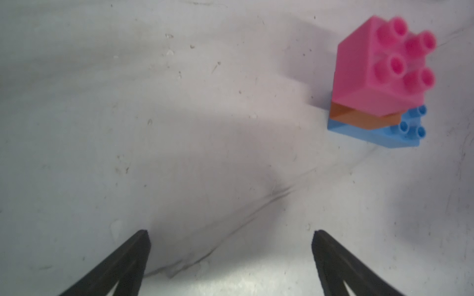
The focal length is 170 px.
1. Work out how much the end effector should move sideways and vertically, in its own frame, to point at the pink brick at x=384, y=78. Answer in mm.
The sideways and vertical offset from the gripper's axis to the pink brick at x=384, y=78 is 62 mm to the right and 80 mm up.
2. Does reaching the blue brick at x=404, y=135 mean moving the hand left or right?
Right, that's it.
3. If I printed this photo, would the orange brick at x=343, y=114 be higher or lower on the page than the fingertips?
The orange brick at x=343, y=114 is higher in the photo.
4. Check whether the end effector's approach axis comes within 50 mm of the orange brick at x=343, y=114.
no
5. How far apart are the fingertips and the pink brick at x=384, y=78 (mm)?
I'd put it at 102 mm.
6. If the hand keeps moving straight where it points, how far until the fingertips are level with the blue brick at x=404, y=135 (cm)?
Something like 5 cm.
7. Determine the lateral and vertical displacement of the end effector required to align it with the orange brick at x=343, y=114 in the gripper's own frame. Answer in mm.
Shift 66 mm to the right and 58 mm up.
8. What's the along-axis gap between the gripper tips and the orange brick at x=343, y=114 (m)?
That'd be 0.04 m.
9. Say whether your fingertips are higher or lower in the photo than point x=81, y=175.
In the photo, the fingertips appear lower than point x=81, y=175.
